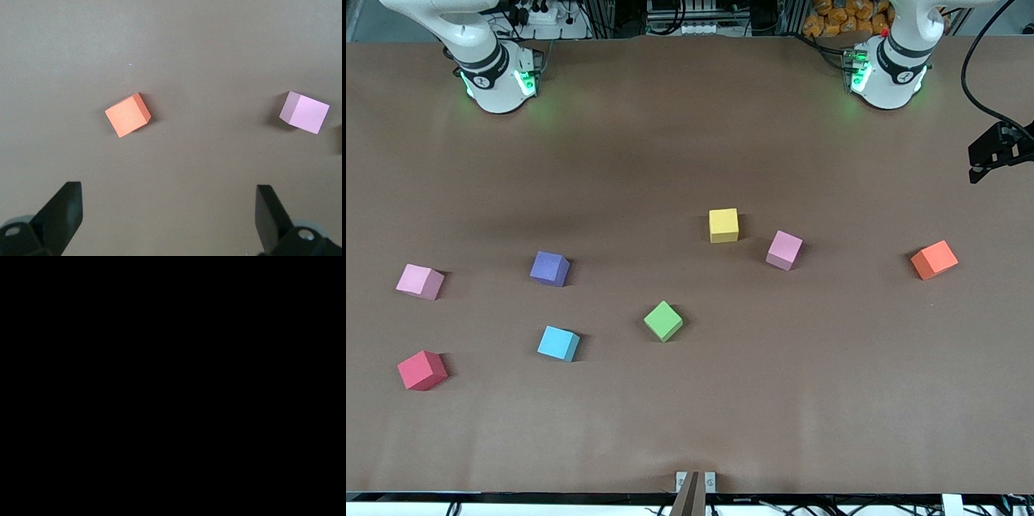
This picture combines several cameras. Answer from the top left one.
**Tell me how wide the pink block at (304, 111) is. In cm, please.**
8.1 cm

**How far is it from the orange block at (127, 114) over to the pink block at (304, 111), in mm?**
338 mm

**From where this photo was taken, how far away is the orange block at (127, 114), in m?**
0.570 m

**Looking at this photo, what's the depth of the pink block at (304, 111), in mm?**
560 mm

